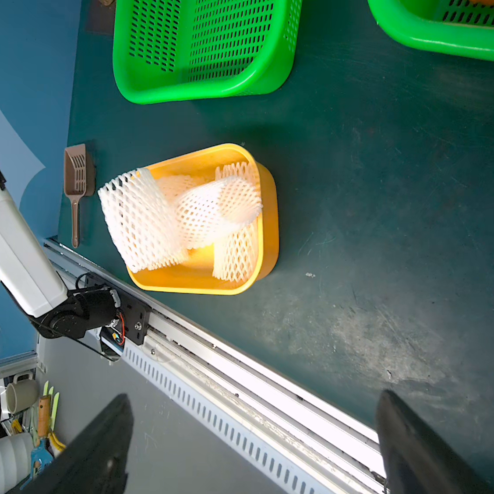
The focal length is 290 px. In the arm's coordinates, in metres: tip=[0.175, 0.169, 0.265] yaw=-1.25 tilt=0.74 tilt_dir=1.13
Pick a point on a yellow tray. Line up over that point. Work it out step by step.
Yellow tray: at (187, 278)
Going straight down, the gripper lands at: (384, 303)
Gap right in the image ≈ -0.256 m
Gap up in the image ≈ 0.014 m
Image right, in the arm's axes = (cos(yaw), sin(yaw)) = (cos(-1.25), sin(-1.25)) = (0.315, -0.949)
Image up, in the arm's axes = (-sin(yaw), cos(yaw)) = (0.949, 0.315)
Move = gap right * image right + gap up * image up = -0.256 * (0.315, -0.949) + 0.014 * (0.949, 0.315) = (-0.067, 0.247) m
New position = tip + move = (0.175, 0.169) + (-0.067, 0.247) = (0.108, 0.416) m
Distance to move = sqrt((-0.067)^2 + 0.247^2) = 0.256 m
Lined up to begin with (within 0.02 m)? 0.256 >= 0.02, so no
